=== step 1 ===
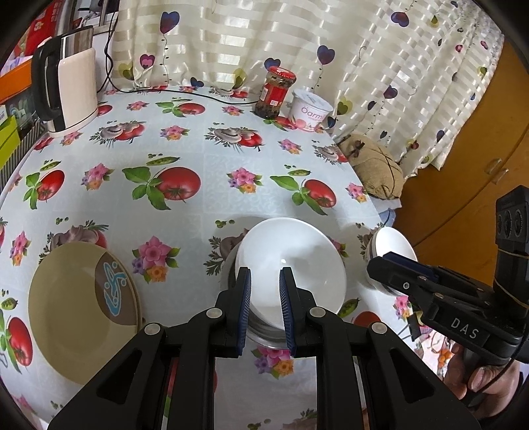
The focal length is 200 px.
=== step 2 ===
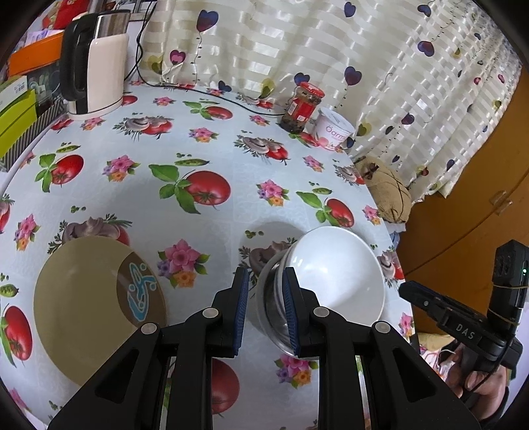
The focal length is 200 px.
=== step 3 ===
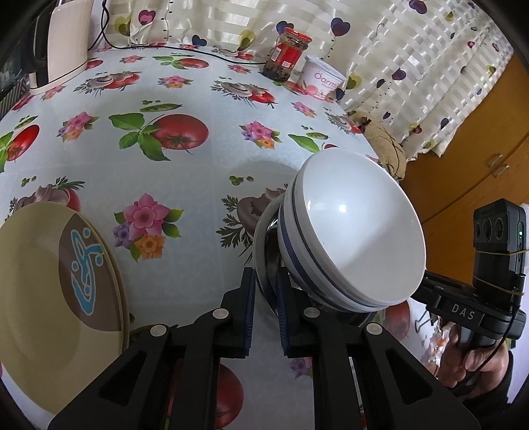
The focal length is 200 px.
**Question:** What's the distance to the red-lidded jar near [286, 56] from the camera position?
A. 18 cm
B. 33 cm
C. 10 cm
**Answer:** B.

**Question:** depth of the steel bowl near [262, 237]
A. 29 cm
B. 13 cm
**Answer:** B.

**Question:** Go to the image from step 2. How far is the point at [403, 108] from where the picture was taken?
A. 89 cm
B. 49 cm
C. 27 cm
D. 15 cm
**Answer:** B.

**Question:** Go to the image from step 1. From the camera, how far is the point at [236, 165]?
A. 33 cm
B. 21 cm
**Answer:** A.

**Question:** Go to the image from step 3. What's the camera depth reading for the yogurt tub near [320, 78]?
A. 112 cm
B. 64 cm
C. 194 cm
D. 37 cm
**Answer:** D.

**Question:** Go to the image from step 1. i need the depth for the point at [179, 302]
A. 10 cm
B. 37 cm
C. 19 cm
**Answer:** C.

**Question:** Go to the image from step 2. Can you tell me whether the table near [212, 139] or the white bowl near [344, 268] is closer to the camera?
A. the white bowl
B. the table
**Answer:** A.

